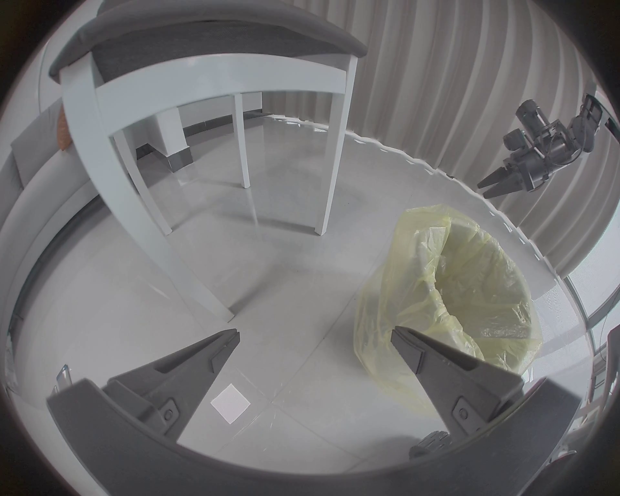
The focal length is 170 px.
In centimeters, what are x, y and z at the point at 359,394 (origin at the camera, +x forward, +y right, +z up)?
(24.5, 9.3, -27.4)

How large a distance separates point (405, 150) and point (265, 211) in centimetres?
109.2

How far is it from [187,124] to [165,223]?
47.64 inches

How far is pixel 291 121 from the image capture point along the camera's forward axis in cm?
126.2

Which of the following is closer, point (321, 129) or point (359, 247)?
point (359, 247)

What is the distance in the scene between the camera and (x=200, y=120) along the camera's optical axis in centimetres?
102.7

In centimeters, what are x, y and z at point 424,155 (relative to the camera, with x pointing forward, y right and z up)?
(92.9, 78.5, 63.4)

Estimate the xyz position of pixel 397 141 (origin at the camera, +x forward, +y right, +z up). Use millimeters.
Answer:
(975, 617, 748)

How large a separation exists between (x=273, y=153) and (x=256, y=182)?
1.008 feet

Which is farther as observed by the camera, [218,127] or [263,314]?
[218,127]

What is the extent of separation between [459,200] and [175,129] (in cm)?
152.0

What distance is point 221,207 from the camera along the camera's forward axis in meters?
0.50

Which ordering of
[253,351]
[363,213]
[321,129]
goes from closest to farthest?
[253,351], [363,213], [321,129]

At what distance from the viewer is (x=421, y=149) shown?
0.90 m

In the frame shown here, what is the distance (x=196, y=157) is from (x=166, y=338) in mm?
912

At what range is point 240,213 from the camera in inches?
19.29

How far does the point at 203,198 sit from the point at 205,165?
30.5 cm

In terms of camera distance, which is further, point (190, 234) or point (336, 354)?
point (190, 234)

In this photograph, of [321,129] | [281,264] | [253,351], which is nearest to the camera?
[253,351]

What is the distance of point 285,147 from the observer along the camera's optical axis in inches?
33.59

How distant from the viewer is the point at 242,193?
0.55 meters

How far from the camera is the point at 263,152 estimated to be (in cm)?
78.6

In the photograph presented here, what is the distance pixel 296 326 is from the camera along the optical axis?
0.32 m
